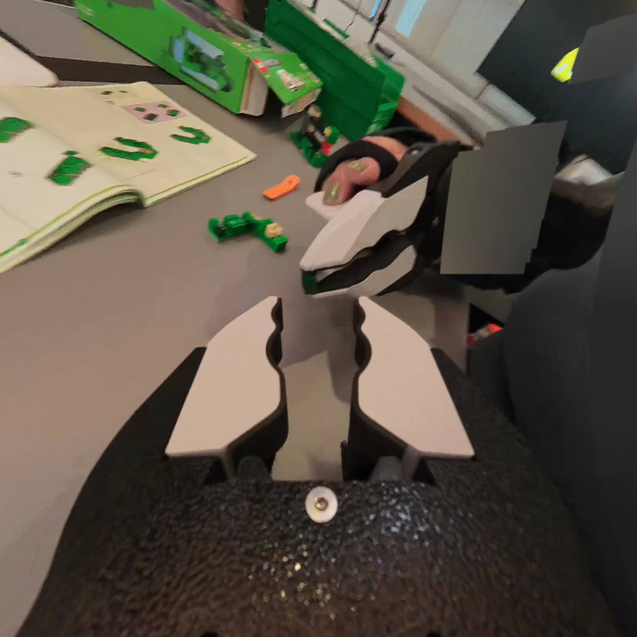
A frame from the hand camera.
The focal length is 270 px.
Q1. Need to know if point (453, 18) is further from the camera than point (522, 72). (Y/N)
A1. Y

Q2. Which is the more faraway one, point (139, 433) or point (27, 125)?
A2. point (27, 125)

Q3. I need the actual distance from point (139, 433) to point (411, 477), not the on-screen one. (Unit: centimeters) Digits only.
A3. 6.8

Q4. Using depth, how far is point (209, 379) from point (27, 125)? (Unit: centimeters) Digits only.
A4. 28.6

Q5. Which is the more distant of point (411, 477) and point (492, 105)?
A5. point (492, 105)

